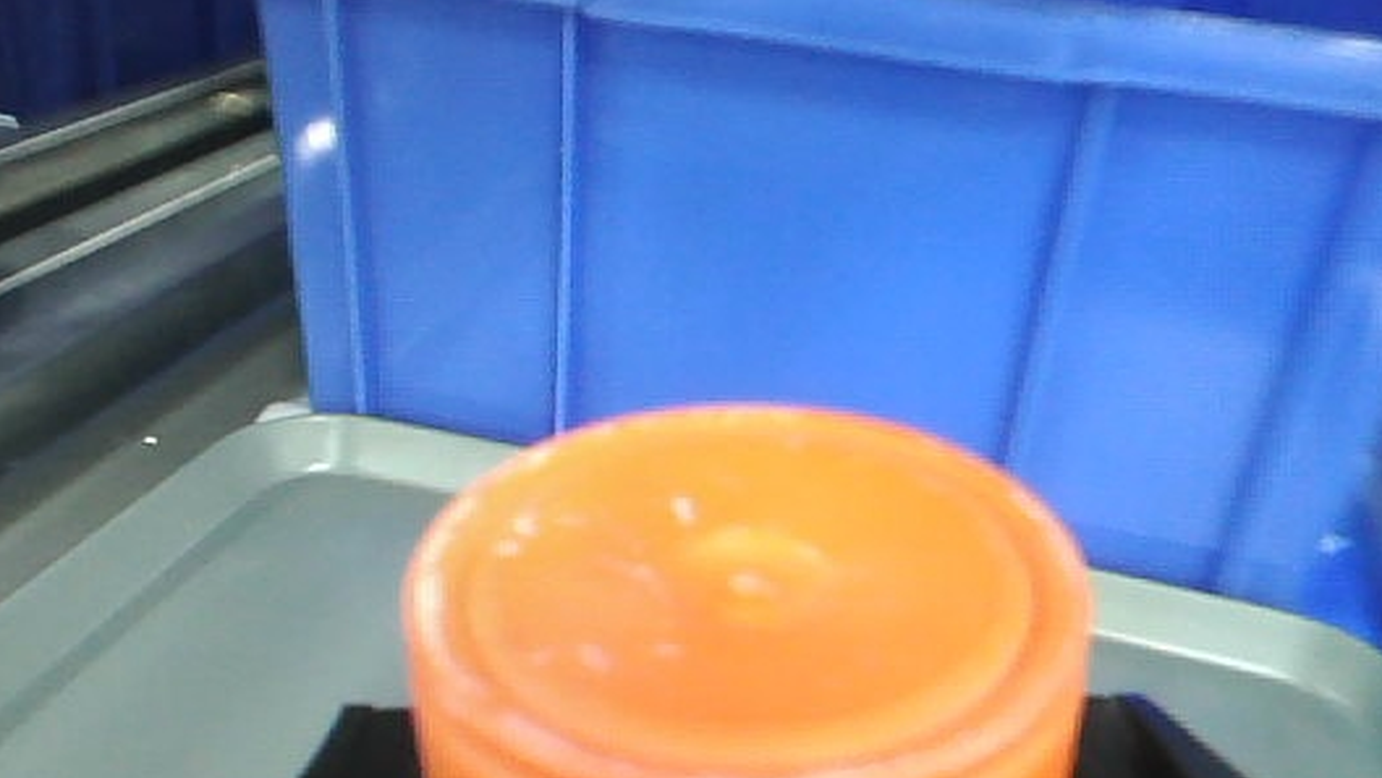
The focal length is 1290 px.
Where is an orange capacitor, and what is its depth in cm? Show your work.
Location: (752, 687)
Edge pixels: (420, 755), (1077, 755)
Size in the image = 1077 − 420 = 657 px
True size ≈ 4.1 cm
Depth = focal length × true size / size in the image = 1290 × 4.1 / 657 = 8.1 cm
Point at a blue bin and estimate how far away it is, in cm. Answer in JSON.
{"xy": [885, 192], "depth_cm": 34.7}
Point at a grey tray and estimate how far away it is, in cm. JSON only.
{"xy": [129, 637], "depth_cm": 33.3}
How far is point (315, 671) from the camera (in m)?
0.329
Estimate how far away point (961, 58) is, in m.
0.315
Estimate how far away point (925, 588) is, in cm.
8.5
